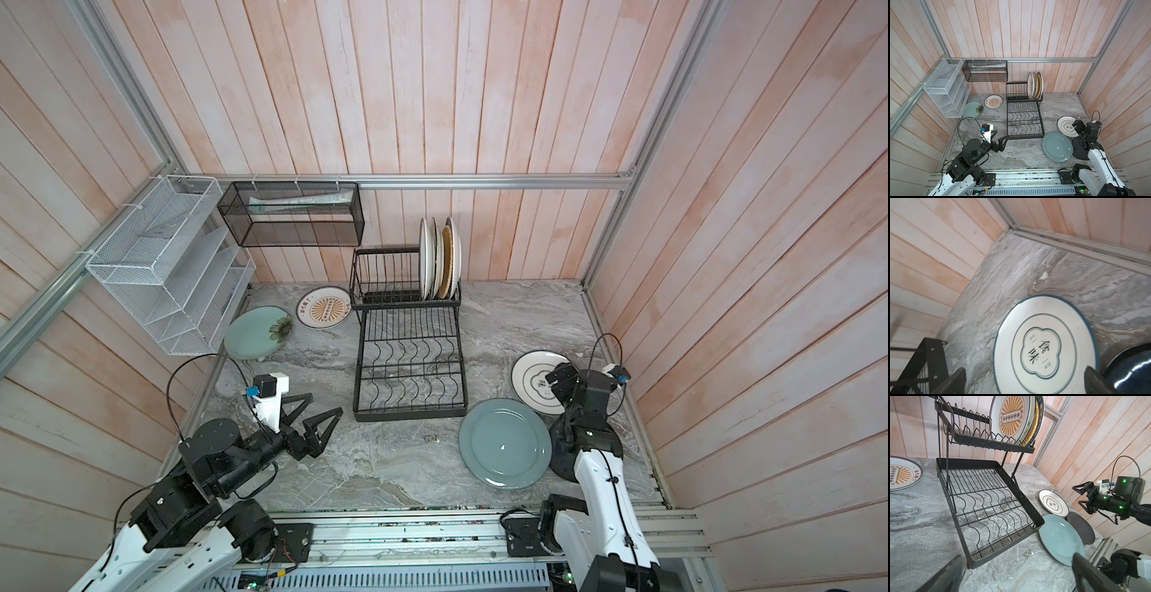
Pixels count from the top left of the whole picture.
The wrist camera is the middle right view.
gripper tip distance to the white black-ringed plate @ (1045, 354) (centimeters): 13.5
